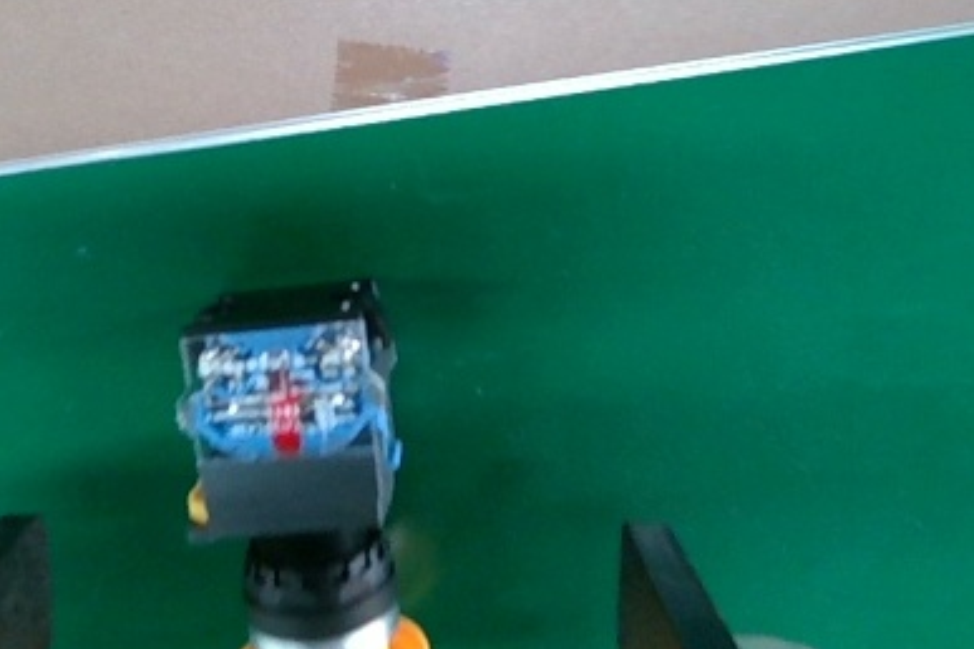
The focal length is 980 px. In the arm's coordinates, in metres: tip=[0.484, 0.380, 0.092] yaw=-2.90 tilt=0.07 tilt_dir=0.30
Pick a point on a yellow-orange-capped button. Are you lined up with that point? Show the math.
Yellow-orange-capped button: pixel (293, 428)
Spot straight below the gripper: (342, 546)
Error right in the image: about -0.006 m
Error up in the image: about 0.023 m
Image right, in the arm's axes = (cos(yaw), sin(yaw)) = (cos(-2.90), sin(-2.90)) = (-0.971, -0.239)
Image up, in the arm's axes = (-sin(yaw), cos(yaw)) = (0.239, -0.971)
Move = error right * image right + error up * image up = -0.006 * (-0.971, -0.239) + 0.023 * (0.239, -0.971) = (0.011, -0.021) m
Target = tip + move = (0.484, 0.380) + (0.011, -0.021) = (0.495, 0.359) m
Length of the move = sqrt(0.011^2 + (-0.021)^2) = 0.024 m
Lined up (within 0.02 m)? 0.024 >= 0.02, so no
